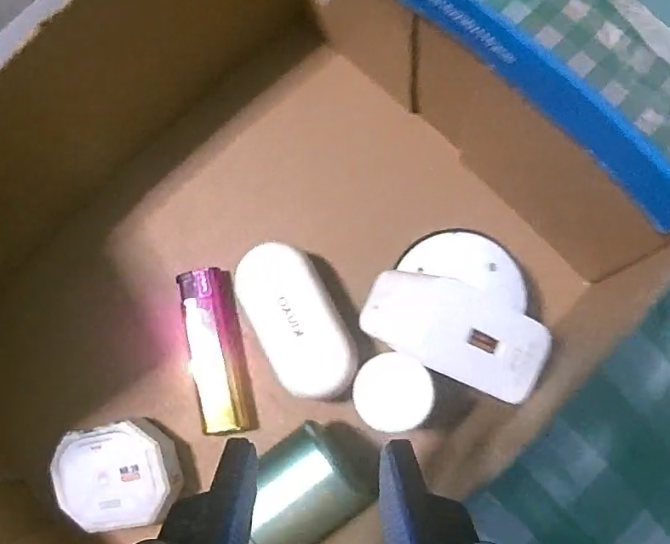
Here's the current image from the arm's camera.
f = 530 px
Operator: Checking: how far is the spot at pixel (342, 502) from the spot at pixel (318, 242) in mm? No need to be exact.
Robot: 122 mm
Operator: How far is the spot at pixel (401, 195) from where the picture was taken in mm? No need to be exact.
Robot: 255 mm
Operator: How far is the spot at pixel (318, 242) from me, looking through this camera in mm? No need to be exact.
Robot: 254 mm
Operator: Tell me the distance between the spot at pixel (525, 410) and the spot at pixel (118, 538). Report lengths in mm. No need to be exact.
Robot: 213 mm
